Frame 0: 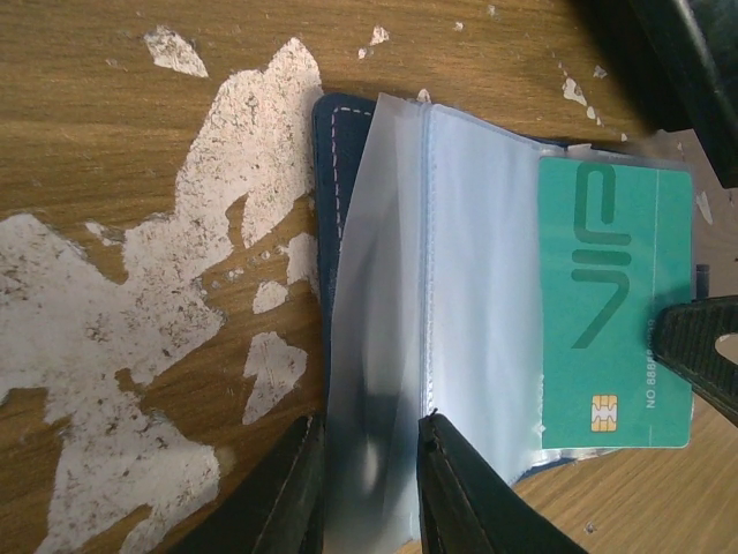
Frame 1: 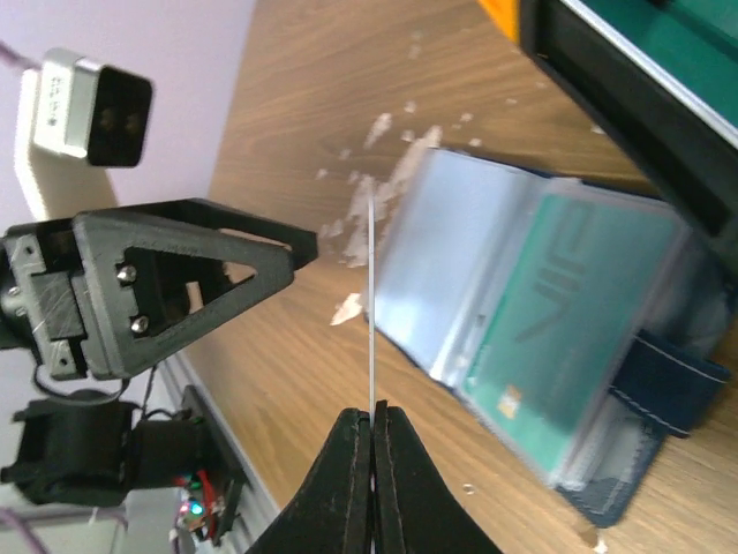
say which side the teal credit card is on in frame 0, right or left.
right
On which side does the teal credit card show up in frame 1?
right
